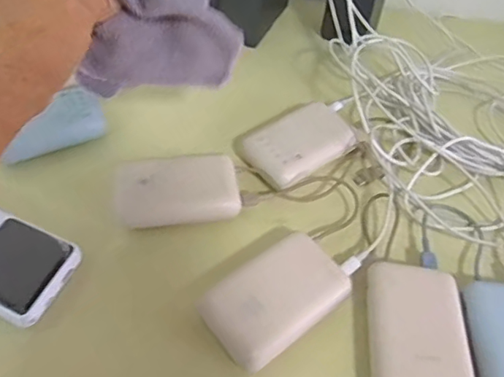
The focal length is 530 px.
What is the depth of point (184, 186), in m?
0.43
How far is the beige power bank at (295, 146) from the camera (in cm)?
49.5
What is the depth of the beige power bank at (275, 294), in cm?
38.0
